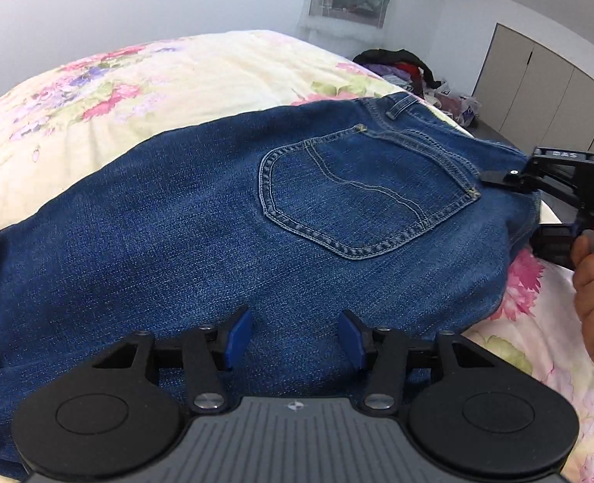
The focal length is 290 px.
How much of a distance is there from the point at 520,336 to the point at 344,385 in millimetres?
159

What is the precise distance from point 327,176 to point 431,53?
3.630 metres

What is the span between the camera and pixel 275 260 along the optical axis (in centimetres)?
16.7

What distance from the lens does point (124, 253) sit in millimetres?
154

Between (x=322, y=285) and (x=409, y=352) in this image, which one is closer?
(x=409, y=352)

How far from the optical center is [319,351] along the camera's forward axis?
132 millimetres

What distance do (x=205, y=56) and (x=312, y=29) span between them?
6.734ft

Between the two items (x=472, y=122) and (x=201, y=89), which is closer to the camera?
(x=201, y=89)

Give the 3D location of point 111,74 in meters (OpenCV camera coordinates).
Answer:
(-0.380, -0.346, 0.430)

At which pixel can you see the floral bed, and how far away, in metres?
(177, 85), 0.363 metres

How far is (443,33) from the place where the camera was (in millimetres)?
2389

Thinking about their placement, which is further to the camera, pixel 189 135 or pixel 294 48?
pixel 294 48

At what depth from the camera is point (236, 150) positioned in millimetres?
222

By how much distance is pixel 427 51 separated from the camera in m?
2.606

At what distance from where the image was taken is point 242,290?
153 mm

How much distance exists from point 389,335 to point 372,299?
59 millimetres

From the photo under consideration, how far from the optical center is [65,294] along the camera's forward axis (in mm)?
131

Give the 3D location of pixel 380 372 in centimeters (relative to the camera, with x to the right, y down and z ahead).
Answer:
(2.3, 3.6, 7.2)
